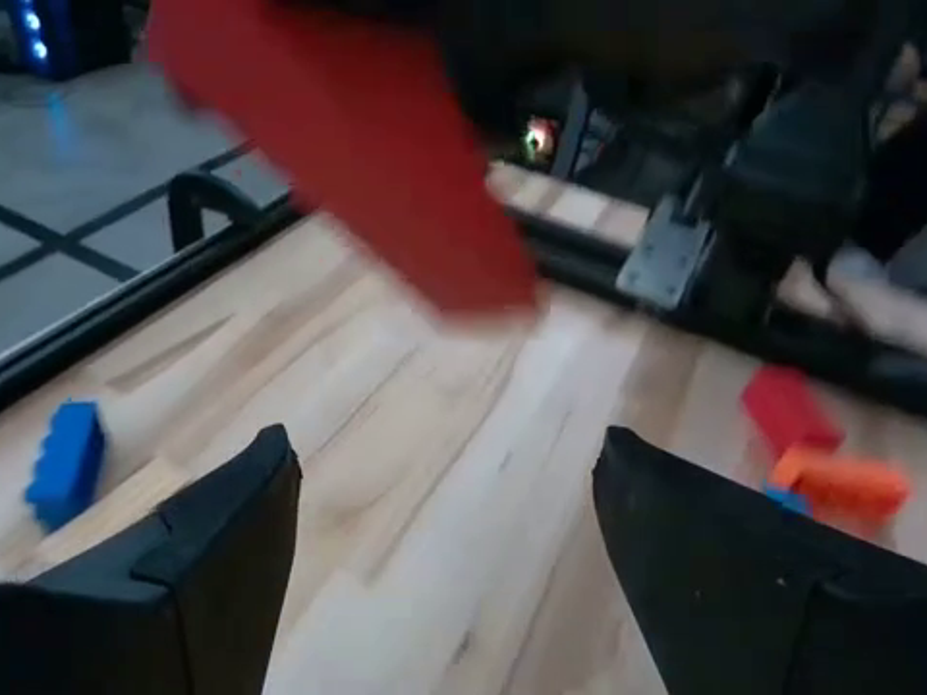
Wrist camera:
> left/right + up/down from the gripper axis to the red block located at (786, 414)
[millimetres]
You'd move 242 mm to the right and 115 mm down.
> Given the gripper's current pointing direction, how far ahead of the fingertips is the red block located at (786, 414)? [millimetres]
259 mm from the fingertips.
